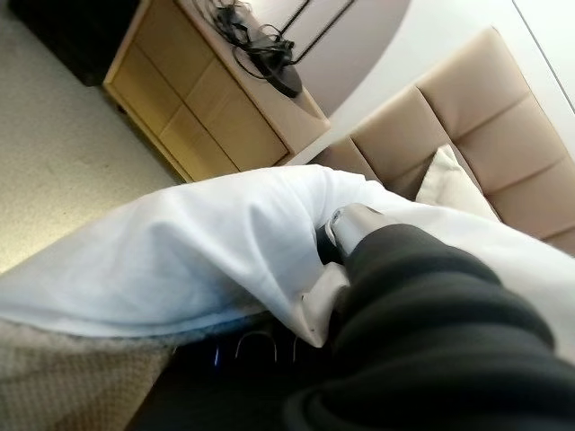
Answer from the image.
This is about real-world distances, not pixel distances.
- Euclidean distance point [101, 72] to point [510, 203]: 1138 mm
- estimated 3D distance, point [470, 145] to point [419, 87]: 213 mm
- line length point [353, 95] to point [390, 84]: 113 mm
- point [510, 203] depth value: 782 mm
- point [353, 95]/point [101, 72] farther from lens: point [353, 95]
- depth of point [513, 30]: 744 mm
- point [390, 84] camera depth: 875 mm
